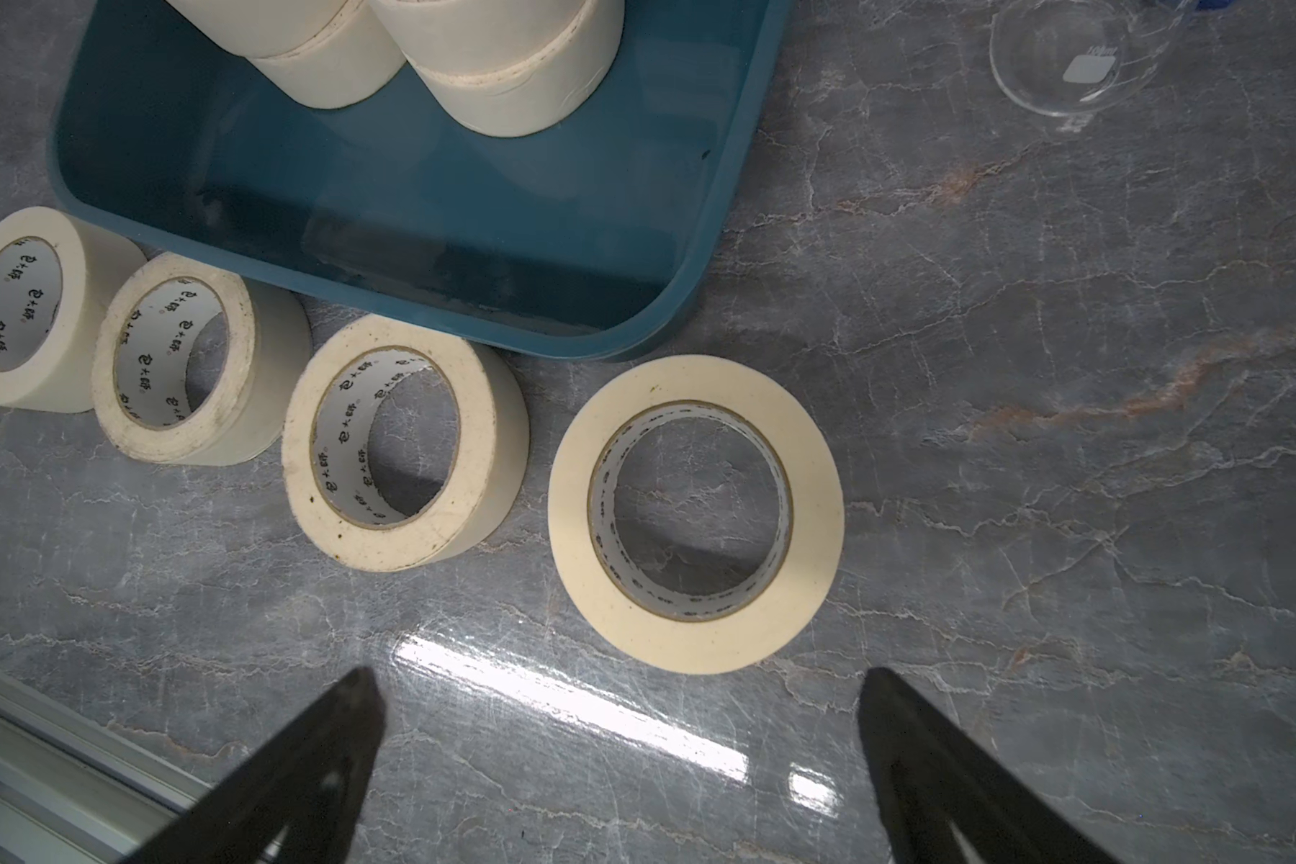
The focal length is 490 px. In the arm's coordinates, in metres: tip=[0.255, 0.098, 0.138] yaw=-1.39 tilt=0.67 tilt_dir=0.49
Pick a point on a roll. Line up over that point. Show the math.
Roll: pixel (693, 634)
Where the gripper would land: (677, 600)
Offset right in the picture ~ 0.007 m
Offset up in the picture ~ -0.009 m
Picture right, in the arm's axes = (cos(yaw), sin(yaw)) = (cos(-1.39), sin(-1.39)) = (0.180, -0.984)
Picture up, in the arm's axes = (-sin(yaw), cos(yaw)) = (0.984, 0.180)
Move = offset right * picture right + offset up * picture up = 0.007 * (0.180, -0.984) + (-0.009) * (0.984, 0.180) = (-0.008, -0.009) m
Goal = tip + move = (0.255, 0.098) + (-0.008, -0.009) = (0.247, 0.089) m
Distance to move = sqrt((-0.008)**2 + (-0.009)**2) = 0.012 m
Lined up to begin with (within 0.02 m)? 0.012 < 0.02, so yes
